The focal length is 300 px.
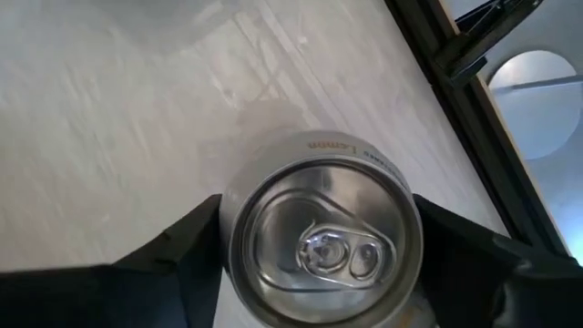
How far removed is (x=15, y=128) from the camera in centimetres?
18.4

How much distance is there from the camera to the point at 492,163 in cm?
20.5

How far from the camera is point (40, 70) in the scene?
18.1cm

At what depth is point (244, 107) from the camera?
20.3 cm

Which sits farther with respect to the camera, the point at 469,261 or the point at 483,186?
the point at 483,186

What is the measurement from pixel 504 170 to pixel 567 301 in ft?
0.610

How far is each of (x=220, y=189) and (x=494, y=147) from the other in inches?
7.51

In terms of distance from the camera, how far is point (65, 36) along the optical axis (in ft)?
0.590

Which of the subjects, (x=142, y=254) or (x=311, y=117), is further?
(x=311, y=117)

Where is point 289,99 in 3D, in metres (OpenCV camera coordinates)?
(-0.002, -0.046, 0.206)

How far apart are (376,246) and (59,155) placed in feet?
0.672

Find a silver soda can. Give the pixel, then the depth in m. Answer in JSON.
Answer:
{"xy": [324, 241], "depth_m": 0.090}

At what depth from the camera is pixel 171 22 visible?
0.187m

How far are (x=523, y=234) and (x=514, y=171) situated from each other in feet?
0.176

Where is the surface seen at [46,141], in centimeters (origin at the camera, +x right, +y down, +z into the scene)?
(-15.6, -1.5, 18.7)

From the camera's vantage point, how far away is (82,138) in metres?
0.191

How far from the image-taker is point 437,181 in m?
0.232

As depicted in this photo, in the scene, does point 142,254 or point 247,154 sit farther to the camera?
point 247,154
